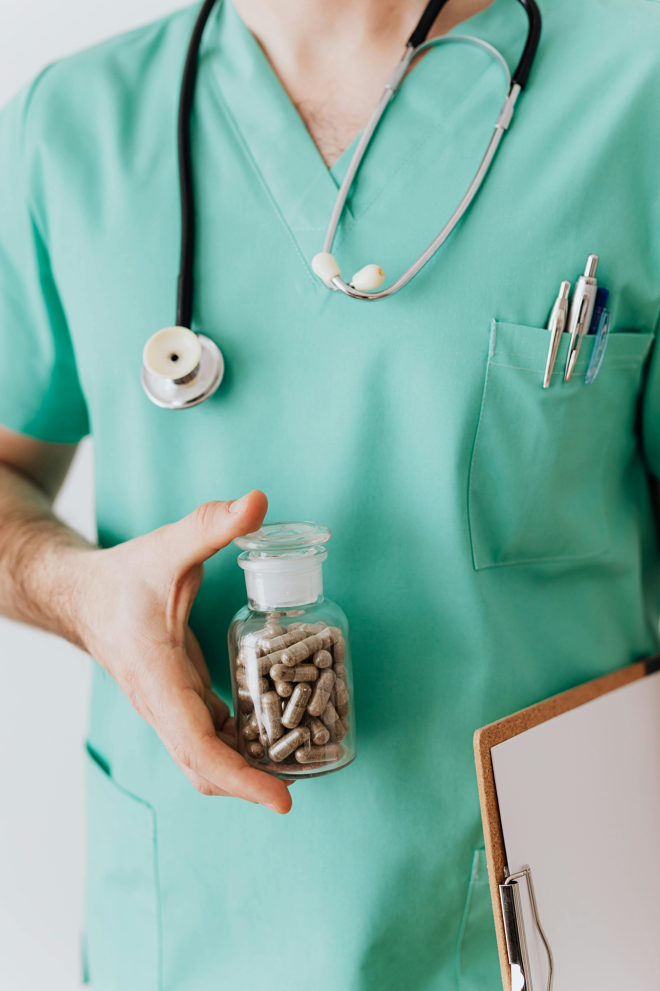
what length is the glass bottle at 290,657
I need it in millimetres. Answer: I'd say 118 millimetres.
What's the minimum gripper opening that fits around the glass bottle at 290,657? I need it in millimetres. Answer: roughly 56 millimetres
30 millimetres wide hole, the blue pen at 600,334 pass or not Answer: yep
how wide would u say the stethoscope chest piece at 181,368 is
I need it in millimetres. Answer: Around 44 millimetres across.
